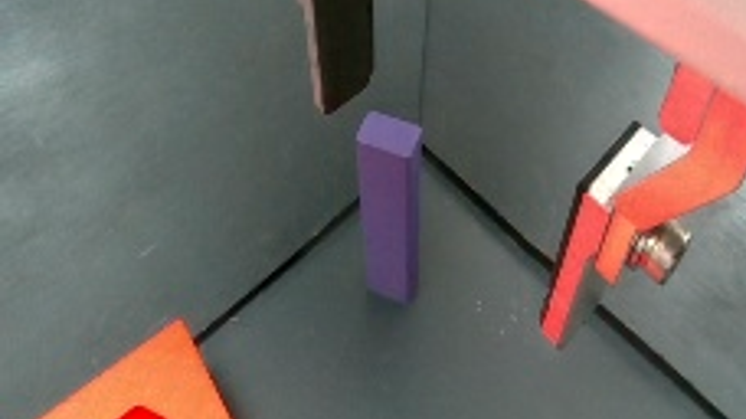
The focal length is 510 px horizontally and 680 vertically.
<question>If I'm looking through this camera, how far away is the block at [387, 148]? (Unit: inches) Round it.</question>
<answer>11 in</answer>
